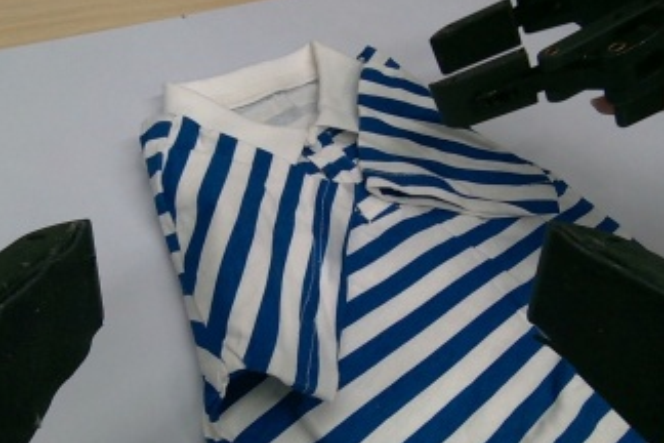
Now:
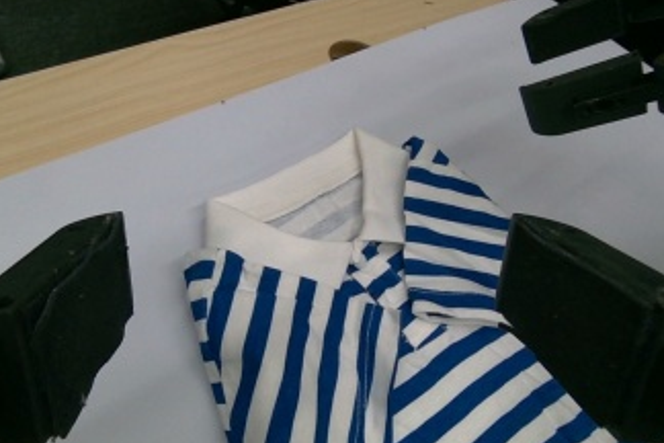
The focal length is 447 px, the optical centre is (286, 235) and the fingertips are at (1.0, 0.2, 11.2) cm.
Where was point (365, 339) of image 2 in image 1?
[320, 207]
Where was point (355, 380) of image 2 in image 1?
[310, 240]
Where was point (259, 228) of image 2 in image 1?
[217, 109]
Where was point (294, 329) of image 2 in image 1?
[249, 187]
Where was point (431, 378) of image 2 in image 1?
[385, 246]
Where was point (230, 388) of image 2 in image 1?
[185, 235]
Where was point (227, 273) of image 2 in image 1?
[184, 134]
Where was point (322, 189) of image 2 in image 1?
[280, 87]
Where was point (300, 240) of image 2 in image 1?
[257, 125]
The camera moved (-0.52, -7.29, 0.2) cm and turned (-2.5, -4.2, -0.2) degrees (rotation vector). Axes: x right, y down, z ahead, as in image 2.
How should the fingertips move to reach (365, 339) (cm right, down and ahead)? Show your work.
In image 1: (320, 207)
Lens distortion: small
Corrected for the turn = (320, 207) rotated by (2.5, 4.2, 0.2) degrees = (354, 187)
Shift in y = 187 - 339 = -152 px
Pixels from centre = 187 - 235 = -48 px
Depth = (focal length * move down - pixels from centre * move ahead) / shift = (447 * (-7.29) - (-48) * 0.2) / (-152) = (-3258.63 - (-9.6)) / (-152) = -3249.03 / (-152) = 21.4 cm
Right of the camera = (x - centre x) * depth / focal length = (365 - 286) * 21.4 / 447 = 3.8 cm
Down from the camera = (y - centre y) * depth / focal length = (339 - 235) * 21.4 / 447 = 5.0 cm
From the fingertips = (right, down, depth) - fingertips = (3.8, 5.0, 21.4) - (1.0, 0.2, 11.2) = (2.8, 4.8, 10.2) cm
Would closing now pinch that exact spot? no
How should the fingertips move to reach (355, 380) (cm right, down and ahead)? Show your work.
In image 1: (310, 240)
Lens distortion: small
Corrected for the turn = (310, 240) rotated by (2.5, 4.2, 0.2) degrees = (343, 221)
Shift in y = 221 - 380 = -159 px
Pixels from centre = 221 - 235 = -14 px
Depth = (focal length * move down - pixels from centre * move ahead) / shift = (447 * (-7.29) - (-14) * 0.2) / (-159) = (-3258.63 - (-2.8)) / (-159) = -3255.83 / (-159) = 20.5 cm
Right of the camera = (x - centre x) * depth / focal length = (355 - 286) * 20.5 / 447 = 3.2 cm
Down from the camera = (y - centre y) * depth / focal length = (380 - 235) * 20.5 / 447 = 6.6 cm
From the fingertips = (right, down, depth) - fingertips = (3.2, 6.6, 20.5) - (1.0, 0.2, 11.2) = (2.2, 6.4, 9.3) cm
Would closing now pinch that exact spot? no
